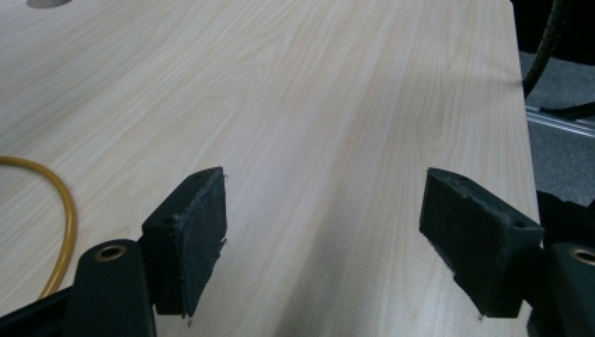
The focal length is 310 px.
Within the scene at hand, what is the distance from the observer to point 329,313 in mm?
156

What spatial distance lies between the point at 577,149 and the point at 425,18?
4.126ft

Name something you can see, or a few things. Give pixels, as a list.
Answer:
- cord [70,212]

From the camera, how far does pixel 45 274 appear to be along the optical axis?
0.162 m

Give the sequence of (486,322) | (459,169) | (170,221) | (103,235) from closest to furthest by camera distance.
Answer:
(170,221) < (486,322) < (103,235) < (459,169)

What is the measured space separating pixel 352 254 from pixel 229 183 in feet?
0.300

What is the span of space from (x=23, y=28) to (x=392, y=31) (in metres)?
0.386

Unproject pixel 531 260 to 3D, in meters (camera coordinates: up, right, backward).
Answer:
(-0.021, 0.053, -0.068)

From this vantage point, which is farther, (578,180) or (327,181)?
(578,180)

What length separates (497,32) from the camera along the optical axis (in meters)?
0.343

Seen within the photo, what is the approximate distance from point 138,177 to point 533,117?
1.567m

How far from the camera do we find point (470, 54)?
31.3cm

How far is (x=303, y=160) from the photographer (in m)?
0.218

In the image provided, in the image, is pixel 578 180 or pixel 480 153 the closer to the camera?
pixel 480 153

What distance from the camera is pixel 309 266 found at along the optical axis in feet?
0.562

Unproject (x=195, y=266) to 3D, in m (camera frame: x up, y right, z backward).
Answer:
(-0.025, -0.026, -0.077)

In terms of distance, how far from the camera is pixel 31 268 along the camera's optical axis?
16.4 cm

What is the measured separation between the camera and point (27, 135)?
0.222 metres
